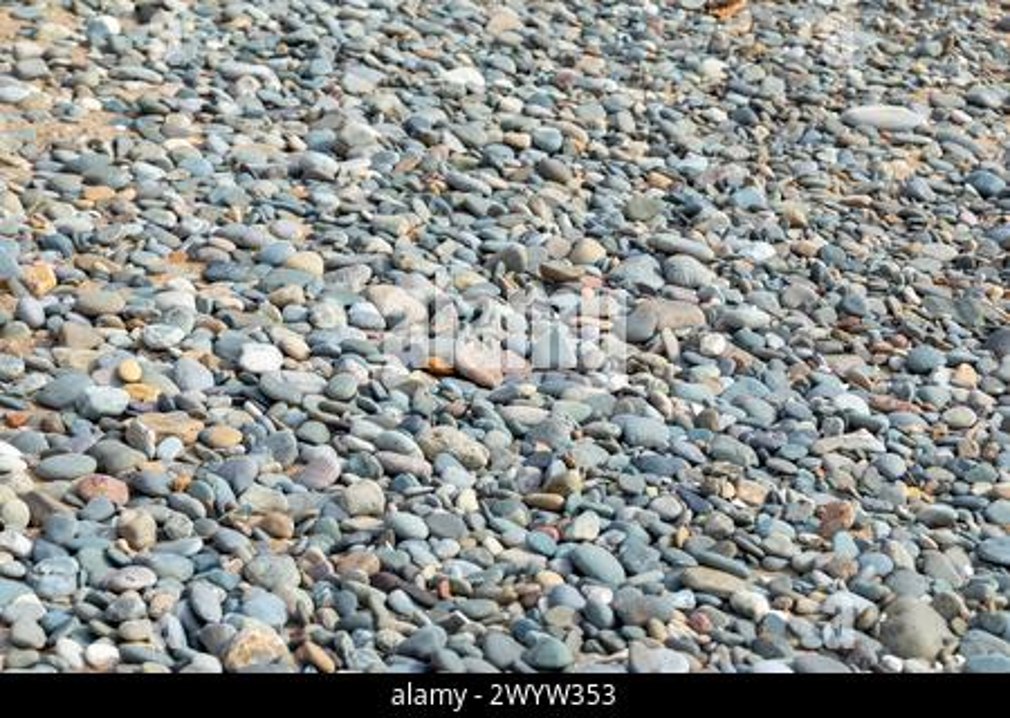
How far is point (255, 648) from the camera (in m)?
2.906
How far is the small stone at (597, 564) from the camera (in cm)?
320.9
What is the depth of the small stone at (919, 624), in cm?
311.7
